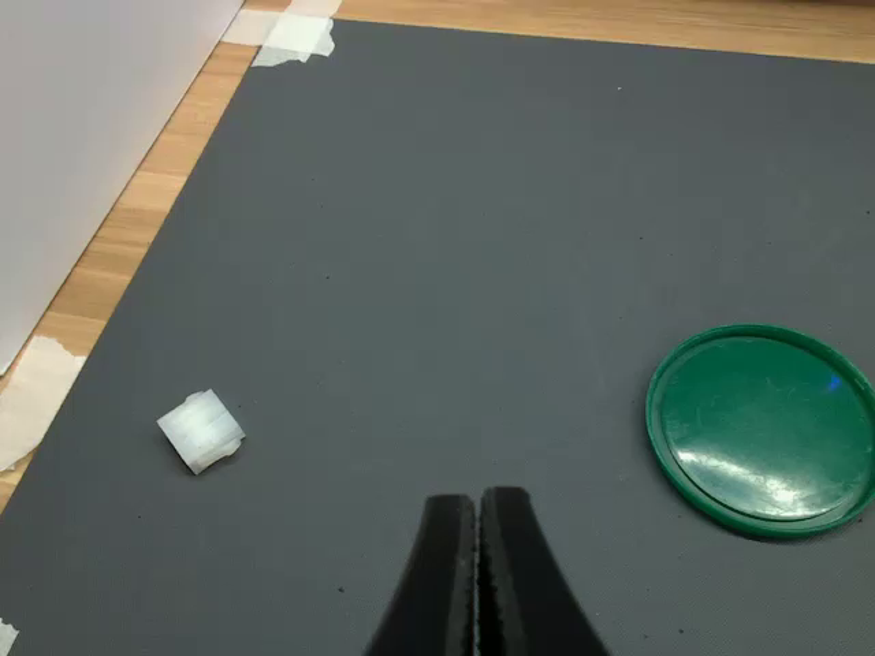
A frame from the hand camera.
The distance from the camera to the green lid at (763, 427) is 32 cm.
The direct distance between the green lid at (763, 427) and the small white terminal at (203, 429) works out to 22 cm.
